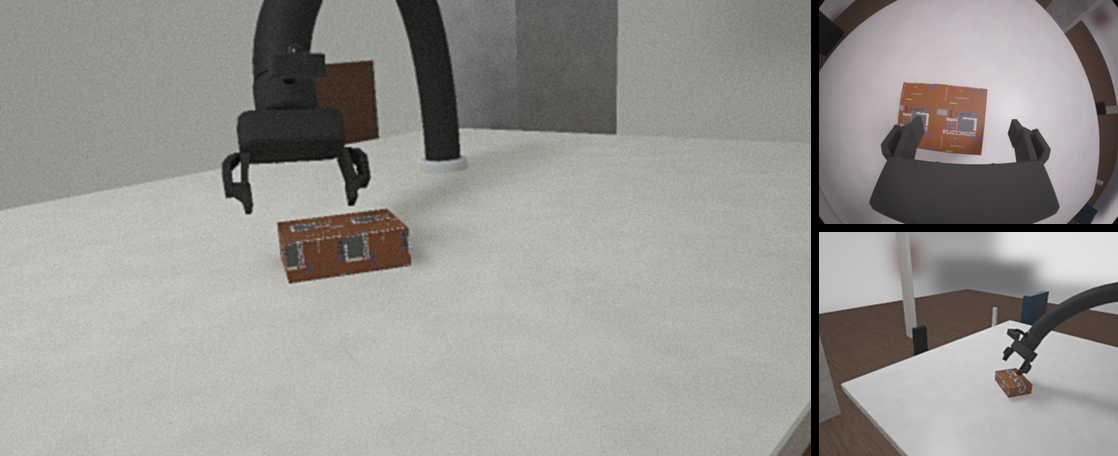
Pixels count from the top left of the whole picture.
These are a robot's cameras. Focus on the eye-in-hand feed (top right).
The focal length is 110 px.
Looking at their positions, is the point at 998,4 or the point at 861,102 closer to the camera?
the point at 861,102

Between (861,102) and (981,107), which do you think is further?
(861,102)

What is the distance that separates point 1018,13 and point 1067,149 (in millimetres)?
412

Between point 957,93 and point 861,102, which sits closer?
point 957,93

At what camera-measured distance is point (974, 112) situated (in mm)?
154

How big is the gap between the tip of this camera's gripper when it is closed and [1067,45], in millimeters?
443

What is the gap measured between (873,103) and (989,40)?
0.928 feet

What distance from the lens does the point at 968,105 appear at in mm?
154

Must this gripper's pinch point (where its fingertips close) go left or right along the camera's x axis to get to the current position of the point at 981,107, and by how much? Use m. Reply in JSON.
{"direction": "right", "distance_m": 0.020}

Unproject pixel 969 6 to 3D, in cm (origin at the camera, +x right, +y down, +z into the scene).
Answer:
(0.2, -28.4, 21.2)

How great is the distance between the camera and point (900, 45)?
19.3 centimetres

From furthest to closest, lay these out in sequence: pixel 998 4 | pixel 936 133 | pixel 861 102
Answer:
pixel 998 4 > pixel 861 102 > pixel 936 133

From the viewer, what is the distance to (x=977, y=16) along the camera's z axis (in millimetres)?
211

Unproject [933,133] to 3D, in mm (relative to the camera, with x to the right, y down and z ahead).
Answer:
(-47, 29, 148)

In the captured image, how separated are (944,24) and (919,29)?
59 mm

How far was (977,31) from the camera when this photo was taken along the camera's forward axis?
20.7 cm

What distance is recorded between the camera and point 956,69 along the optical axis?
0.198m

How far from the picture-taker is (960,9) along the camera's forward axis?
210mm

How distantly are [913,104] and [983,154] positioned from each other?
0.144 metres

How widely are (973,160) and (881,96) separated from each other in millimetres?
224

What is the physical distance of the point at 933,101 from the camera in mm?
150

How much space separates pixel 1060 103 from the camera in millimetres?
214

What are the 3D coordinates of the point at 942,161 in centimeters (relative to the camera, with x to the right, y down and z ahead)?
(-4.7, 9.0, 18.6)

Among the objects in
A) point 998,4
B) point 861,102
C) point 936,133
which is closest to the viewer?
point 936,133

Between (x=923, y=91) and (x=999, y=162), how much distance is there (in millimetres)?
179

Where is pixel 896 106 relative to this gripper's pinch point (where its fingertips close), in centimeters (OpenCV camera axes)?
(-13.5, -2.6, 5.8)
